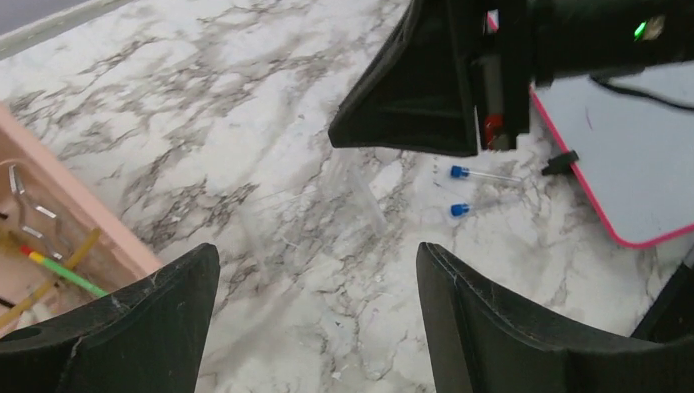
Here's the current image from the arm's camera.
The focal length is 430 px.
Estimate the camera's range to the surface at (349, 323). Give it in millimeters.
Approximately 415 mm.

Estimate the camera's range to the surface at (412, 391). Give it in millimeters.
Approximately 394 mm.

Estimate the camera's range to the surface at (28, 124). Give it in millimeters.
Approximately 471 mm.

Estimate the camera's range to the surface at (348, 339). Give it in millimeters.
Approximately 408 mm.

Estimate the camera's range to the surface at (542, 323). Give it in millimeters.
Approximately 80 mm.

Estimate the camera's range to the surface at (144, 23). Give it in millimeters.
Approximately 556 mm.

